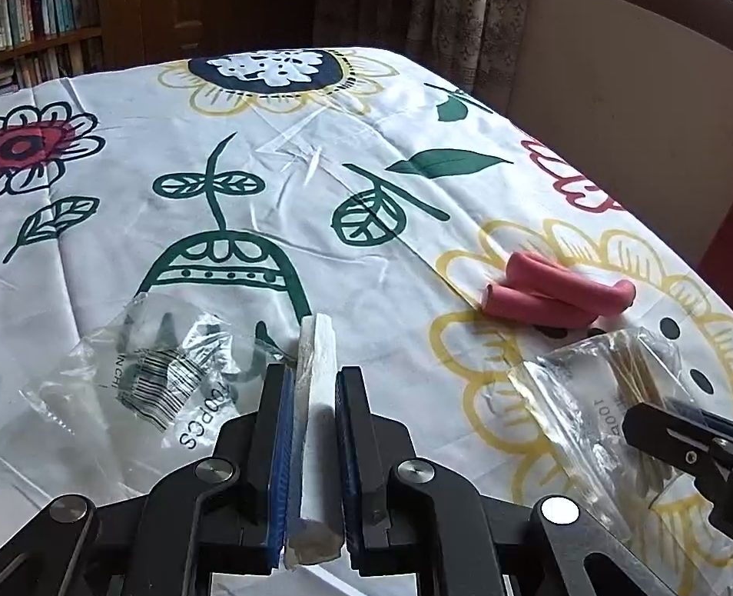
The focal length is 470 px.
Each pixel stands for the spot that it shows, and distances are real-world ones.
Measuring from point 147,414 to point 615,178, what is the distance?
123.3cm

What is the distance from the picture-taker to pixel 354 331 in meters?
0.22

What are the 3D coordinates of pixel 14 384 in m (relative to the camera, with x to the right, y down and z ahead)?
(-0.152, 0.042, 0.163)

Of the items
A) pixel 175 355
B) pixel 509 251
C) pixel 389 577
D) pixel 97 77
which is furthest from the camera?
pixel 97 77

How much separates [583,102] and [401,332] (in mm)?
1157

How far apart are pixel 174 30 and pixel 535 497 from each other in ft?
5.76

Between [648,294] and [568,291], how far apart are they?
0.09 m

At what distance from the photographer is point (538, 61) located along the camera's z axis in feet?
3.79

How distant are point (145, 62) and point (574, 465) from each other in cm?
173.8

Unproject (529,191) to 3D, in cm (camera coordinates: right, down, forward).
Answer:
(12.4, -7.7, 33.4)

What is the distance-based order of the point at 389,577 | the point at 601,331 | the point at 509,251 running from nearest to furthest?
the point at 389,577 < the point at 601,331 < the point at 509,251

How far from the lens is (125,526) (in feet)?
0.22

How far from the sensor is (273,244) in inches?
9.89

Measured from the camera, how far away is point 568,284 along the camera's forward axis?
0.23 metres

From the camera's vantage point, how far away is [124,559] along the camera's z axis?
62 millimetres

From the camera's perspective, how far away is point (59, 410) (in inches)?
6.34

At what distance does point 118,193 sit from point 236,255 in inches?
3.79

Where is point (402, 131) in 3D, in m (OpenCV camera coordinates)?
(0.031, -0.134, 0.366)

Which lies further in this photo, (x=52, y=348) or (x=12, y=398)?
(x=52, y=348)

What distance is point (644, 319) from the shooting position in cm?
25.6

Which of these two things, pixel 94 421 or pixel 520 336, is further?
pixel 520 336

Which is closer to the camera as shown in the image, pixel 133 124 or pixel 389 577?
pixel 389 577

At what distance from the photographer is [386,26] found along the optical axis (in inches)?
53.46
